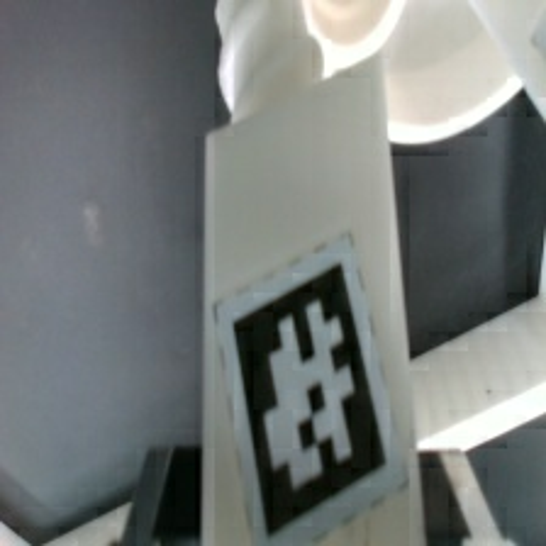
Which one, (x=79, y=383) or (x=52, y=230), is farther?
(x=79, y=383)

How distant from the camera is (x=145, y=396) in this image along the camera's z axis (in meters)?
0.223

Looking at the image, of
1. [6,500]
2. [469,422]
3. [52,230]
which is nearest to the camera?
[52,230]

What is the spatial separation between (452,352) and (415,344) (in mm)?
21

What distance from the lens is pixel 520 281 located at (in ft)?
0.702

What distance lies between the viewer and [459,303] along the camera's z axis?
0.217 m

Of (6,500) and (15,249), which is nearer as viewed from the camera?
(15,249)

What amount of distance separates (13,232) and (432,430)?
215mm

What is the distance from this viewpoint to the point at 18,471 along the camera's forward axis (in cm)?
24.3

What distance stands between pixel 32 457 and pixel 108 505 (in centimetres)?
5.5

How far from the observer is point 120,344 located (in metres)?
0.203

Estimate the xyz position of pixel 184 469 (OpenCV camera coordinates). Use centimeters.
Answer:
(-2.1, 2.5, 8.5)

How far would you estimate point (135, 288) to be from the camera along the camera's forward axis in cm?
18.8

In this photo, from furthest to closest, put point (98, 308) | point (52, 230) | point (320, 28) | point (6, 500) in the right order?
point (6, 500), point (98, 308), point (52, 230), point (320, 28)

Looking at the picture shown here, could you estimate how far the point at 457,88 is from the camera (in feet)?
0.437

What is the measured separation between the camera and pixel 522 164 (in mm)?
180

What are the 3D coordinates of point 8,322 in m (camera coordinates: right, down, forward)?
(-0.131, 0.015, 0.188)

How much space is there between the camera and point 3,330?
0.191 m

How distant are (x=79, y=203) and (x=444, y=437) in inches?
7.70

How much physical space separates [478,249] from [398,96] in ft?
0.304

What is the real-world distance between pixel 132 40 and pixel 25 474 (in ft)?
0.633

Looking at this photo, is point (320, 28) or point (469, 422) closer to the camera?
point (320, 28)

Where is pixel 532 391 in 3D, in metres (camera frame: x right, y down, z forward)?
(0.135, 0.036, 0.204)
